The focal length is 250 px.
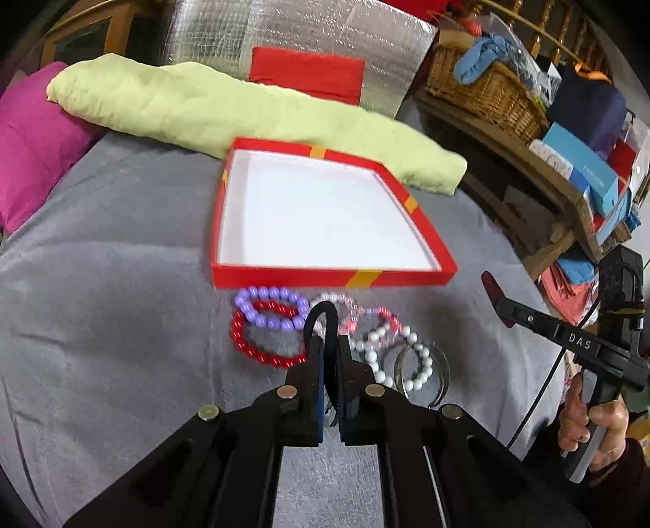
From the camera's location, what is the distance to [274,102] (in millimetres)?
338

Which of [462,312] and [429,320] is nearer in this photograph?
[429,320]

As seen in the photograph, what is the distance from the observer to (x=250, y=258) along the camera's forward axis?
0.226 meters

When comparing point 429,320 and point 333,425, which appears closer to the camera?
point 333,425

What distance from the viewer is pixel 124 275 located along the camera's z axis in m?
0.168

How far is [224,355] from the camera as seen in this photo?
161mm

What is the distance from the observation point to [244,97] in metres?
0.311

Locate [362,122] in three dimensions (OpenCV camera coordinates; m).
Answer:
(0.081, -0.330, 0.448)

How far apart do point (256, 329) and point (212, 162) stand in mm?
281

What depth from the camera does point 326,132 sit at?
15.20 inches

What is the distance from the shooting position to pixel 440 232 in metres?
0.388

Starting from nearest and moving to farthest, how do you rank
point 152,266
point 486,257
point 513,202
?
1. point 152,266
2. point 486,257
3. point 513,202

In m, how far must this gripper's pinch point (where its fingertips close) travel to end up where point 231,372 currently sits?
0.074

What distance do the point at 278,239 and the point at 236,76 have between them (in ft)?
2.740

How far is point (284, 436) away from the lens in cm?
6.3

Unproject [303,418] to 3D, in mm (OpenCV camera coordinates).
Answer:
(-6, 43, 68)

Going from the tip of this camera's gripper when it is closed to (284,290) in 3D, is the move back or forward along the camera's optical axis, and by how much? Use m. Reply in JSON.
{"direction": "forward", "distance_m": 0.079}

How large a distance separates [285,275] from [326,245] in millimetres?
76

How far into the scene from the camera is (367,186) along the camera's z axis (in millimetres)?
386

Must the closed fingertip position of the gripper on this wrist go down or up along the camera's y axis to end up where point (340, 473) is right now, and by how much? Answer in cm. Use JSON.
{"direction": "down", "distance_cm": 9.7}

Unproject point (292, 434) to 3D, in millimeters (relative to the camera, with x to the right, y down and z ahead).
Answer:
(-9, 46, 63)

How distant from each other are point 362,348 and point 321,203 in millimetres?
197

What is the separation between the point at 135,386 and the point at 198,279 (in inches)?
4.18

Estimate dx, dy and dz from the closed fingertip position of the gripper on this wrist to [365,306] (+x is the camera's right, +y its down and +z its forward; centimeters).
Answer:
(3.8, -0.9, 9.8)

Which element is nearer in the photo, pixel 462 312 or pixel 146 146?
pixel 462 312

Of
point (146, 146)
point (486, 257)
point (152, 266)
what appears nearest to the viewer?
point (152, 266)

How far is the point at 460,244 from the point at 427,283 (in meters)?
0.181
